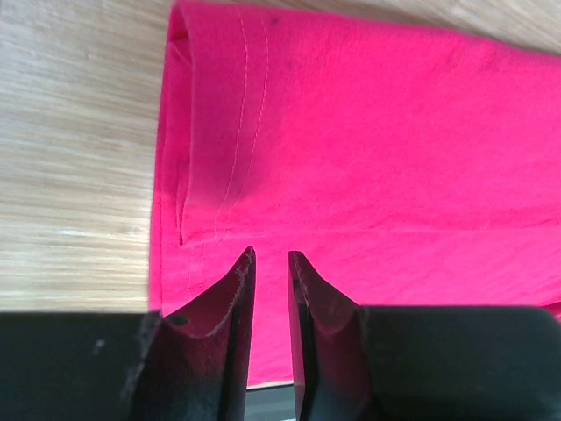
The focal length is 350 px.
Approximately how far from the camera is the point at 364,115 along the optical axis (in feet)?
0.47

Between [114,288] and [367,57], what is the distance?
16.9 centimetres

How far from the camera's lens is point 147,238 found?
167mm

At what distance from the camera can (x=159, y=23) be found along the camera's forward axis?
0.10 metres

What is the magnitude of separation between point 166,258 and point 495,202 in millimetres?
202

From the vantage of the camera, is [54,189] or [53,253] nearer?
[54,189]

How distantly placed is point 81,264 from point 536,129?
243 millimetres

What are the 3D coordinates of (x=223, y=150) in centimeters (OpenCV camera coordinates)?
(-2.1, -2.3, 12.9)

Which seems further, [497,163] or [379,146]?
[497,163]

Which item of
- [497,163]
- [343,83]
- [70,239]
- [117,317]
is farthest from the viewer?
[497,163]

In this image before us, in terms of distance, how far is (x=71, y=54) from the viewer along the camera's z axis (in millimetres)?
105

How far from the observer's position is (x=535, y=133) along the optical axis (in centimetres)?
18.0

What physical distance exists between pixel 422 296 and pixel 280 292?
13.9 centimetres

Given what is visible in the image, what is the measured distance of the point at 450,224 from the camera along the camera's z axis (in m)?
0.22

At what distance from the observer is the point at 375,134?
0.15 metres

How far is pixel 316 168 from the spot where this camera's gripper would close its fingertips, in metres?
0.04

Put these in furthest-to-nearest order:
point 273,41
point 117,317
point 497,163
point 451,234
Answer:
1. point 451,234
2. point 497,163
3. point 273,41
4. point 117,317

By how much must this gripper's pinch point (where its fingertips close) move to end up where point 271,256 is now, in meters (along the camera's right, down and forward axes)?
(-0.002, 0.007, 0.051)

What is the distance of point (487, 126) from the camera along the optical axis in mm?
168

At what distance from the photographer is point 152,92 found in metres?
0.12

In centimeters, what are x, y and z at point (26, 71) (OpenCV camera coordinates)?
(-7.9, -4.4, 10.5)

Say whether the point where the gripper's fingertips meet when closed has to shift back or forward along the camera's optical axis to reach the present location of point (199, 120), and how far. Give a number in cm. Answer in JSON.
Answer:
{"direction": "back", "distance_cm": 3.2}

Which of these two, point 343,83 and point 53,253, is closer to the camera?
point 343,83

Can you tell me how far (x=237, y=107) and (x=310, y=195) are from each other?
2.59 inches

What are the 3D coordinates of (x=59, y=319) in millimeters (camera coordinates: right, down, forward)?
(-22, 10, 33)

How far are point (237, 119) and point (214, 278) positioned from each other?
0.363ft

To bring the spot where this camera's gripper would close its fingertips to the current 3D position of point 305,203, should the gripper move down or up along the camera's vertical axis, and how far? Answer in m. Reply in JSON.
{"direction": "up", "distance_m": 0.022}
